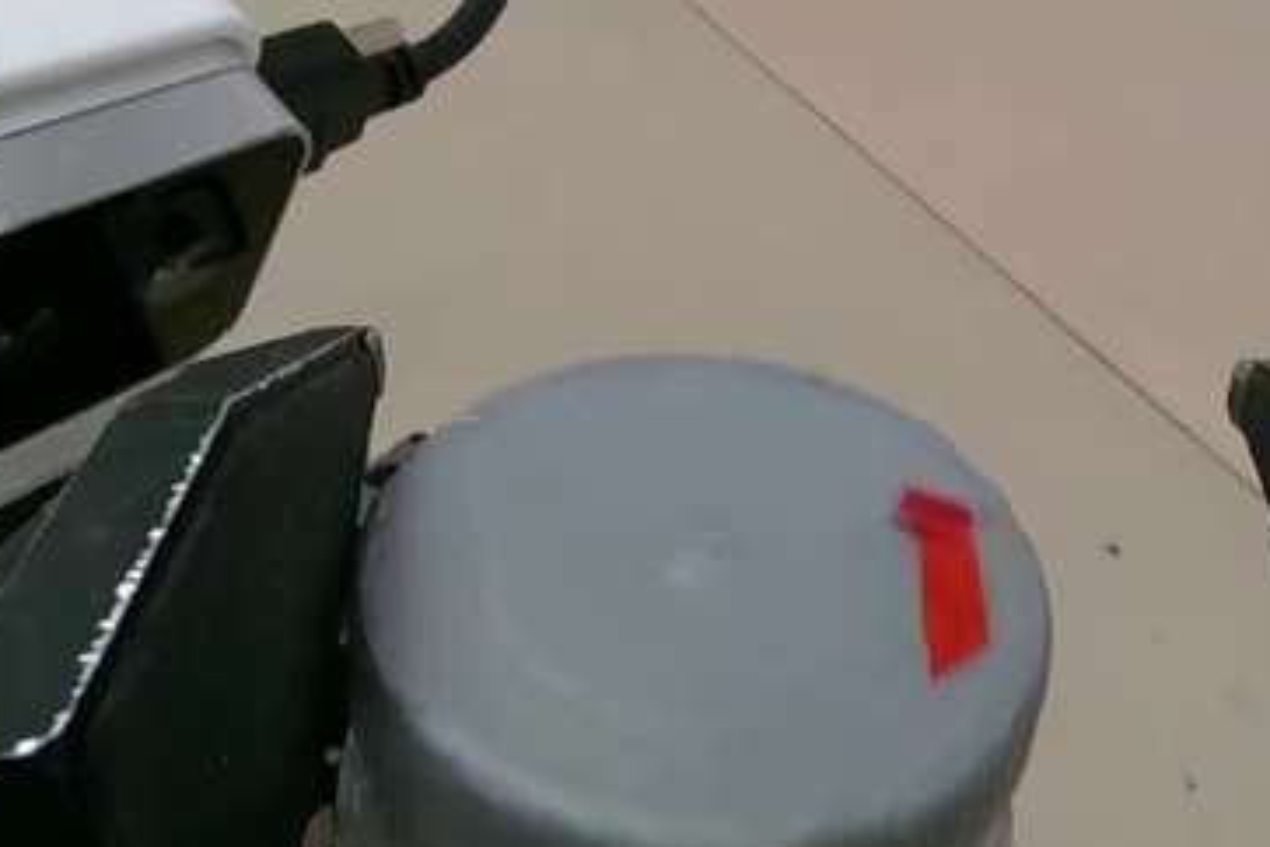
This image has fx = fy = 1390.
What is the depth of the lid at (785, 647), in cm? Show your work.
Actual size ≈ 4.3 cm
Edge pixels: (364, 621), (1044, 663)
Size in the image = √((1044 - 364)² + (663 - 621)²) = 681 px
Distance = focal length × actual size / size in the image = 1390 × 4.3 / 681 = 8.8 cm
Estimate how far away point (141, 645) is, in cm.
6.2
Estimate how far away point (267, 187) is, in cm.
14.8
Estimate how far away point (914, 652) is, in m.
0.086
